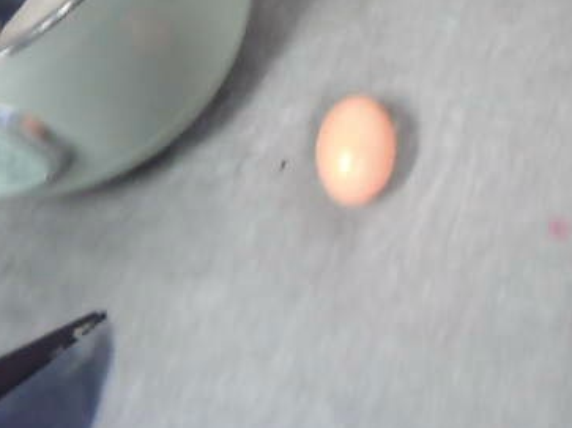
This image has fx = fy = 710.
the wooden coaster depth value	not in view
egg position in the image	[356, 150]
